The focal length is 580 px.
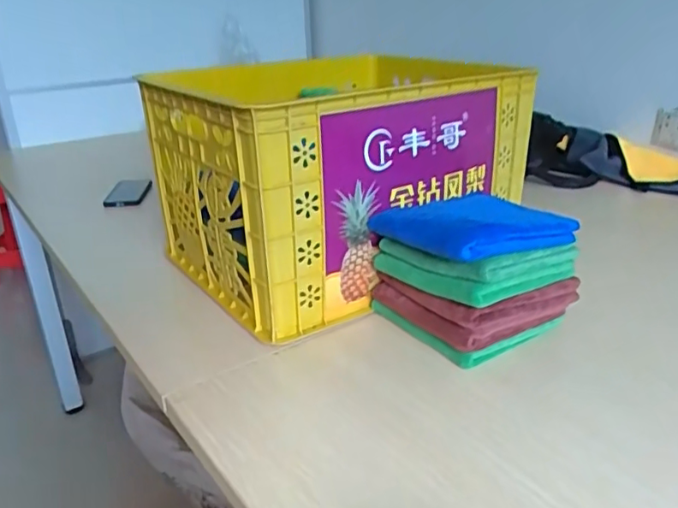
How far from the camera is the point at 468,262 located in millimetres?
590

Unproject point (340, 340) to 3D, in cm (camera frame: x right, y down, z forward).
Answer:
(0.2, 10.8, 71.8)

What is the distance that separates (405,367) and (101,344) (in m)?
1.716

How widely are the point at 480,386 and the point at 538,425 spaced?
7.6 centimetres

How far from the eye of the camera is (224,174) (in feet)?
2.264

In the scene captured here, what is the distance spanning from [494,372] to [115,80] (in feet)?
6.197

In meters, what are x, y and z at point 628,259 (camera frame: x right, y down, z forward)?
(0.645, 0.012, 1.283)

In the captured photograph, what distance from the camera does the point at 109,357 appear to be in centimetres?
205.8

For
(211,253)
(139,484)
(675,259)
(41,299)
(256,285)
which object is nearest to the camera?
(256,285)

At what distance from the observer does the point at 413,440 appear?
538 millimetres

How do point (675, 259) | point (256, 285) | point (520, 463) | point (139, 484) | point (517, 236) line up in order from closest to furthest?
point (520, 463), point (517, 236), point (256, 285), point (675, 259), point (139, 484)

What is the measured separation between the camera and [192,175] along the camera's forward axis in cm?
77.3

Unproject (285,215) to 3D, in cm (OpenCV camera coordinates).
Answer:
(-6.0, -4.3, 64.8)

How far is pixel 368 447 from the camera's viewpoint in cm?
52.5

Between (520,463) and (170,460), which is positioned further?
(170,460)

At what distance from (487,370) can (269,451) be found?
0.266 metres

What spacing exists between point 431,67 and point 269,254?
25.22 inches

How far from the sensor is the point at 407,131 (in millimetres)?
714

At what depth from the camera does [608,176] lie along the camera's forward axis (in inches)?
55.11

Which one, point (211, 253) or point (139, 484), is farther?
point (139, 484)

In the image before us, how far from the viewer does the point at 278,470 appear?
49.6cm

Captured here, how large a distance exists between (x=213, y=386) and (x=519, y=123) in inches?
23.09

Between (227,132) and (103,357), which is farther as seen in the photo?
(103,357)
